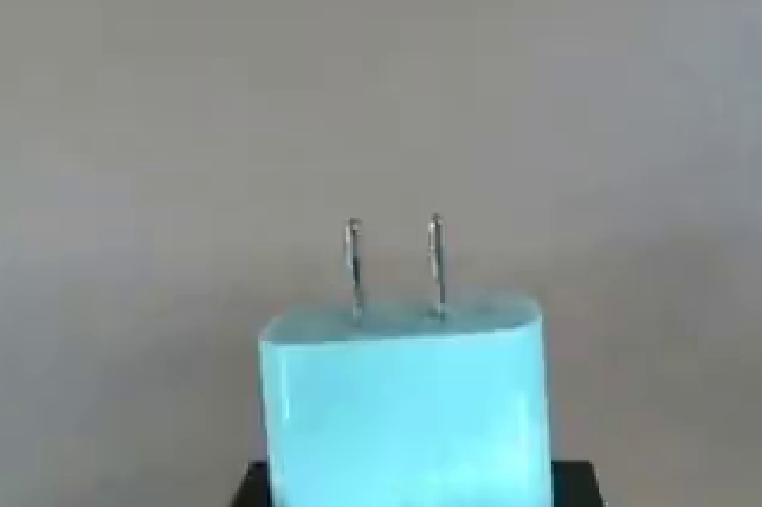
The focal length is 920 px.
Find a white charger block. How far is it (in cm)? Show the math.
Pixel: (405, 413)
Opposite edges: (270, 472), (549, 453)
Apparent size = √((549 − 270)² + (472 − 453)²) = 280 px
Real size ≈ 3.9 cm
Distance = focal length × real size ÷ apparent size = 920 × 3.9 ÷ 280 = 12.8 cm
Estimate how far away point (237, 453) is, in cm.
23.1
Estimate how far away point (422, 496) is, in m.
0.125
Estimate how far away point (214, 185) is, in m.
0.234
